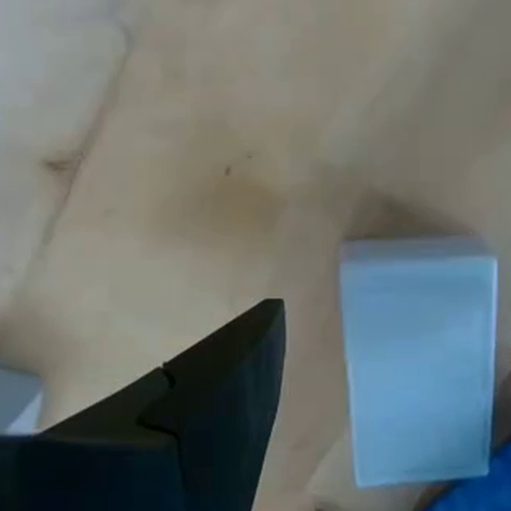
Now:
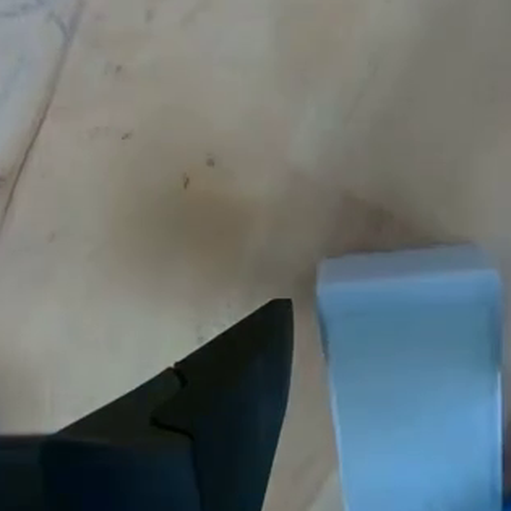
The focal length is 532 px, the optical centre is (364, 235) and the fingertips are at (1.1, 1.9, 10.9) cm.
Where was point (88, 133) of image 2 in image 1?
[143, 126]
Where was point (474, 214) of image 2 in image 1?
[475, 207]
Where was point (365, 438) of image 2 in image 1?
[376, 399]
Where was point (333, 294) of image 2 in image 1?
[351, 273]
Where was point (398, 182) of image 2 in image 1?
[411, 178]
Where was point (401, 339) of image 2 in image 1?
[410, 313]
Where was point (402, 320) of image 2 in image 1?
[412, 296]
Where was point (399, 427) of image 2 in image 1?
[406, 389]
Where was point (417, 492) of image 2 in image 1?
[419, 445]
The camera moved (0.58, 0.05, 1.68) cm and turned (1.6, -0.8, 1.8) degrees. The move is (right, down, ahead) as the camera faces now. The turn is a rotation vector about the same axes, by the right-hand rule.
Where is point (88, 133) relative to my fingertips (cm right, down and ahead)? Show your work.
Match in image 1: (143, 126)
Lens distortion: small
With the camera's turn undone = (143, 126) rotated by (-1.6, 0.8, -1.8) degrees = (150, 149)
Parallax in x = 150 - 88 = 62 px
Pixels from centre = 150 - 364 = -214 px
Depth = (focal length * move right - pixels from centre * move ahead) / parallax = (532 * 0.58 - (-214) * 1.68) / 62 = (308.56 - (-359.52)) / 62 = 668.08 / 62 = 10.8 cm
Right of the camera = (x - centre x) * depth / focal length = (88 - 364) * 10.8 / 532 = -5.6 cm
Down from the camera = (y - centre y) * depth / focal length = (133 - 235) * 10.8 / 532 = -2.1 cm
From the fingertips = (right, down, depth) - fingertips = (-5.6, -2.1, 10.8) - (1.1, 1.9, 10.9) = (-6.7, -4.0, -0.1) cm
Between the fingers? no
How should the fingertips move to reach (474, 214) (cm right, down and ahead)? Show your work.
Match in image 1: (475, 207)
Lens distortion: small
With the camera's turn undone = (475, 207) rotated by (-1.6, 0.8, -1.8) degrees = (482, 218)
Parallax in x = 482 - 474 = 8 px, too small to triangulate
Depth ~ 11.4 cm
Right of the camera = (x - centre x) * depth / focal length = (474 - 364) * 11.4 / 532 = 2.4 cm
Down from the camera = (y - centre y) * depth / focal length = (214 - 235) * 11.4 / 532 = -0.5 cm
From the fingertips = (right, down, depth) - fingertips = (2.4, -0.5, 11.4) - (1.1, 1.9, 10.9) = (1.3, -2.4, 0.5) cm
Between the fingers? no
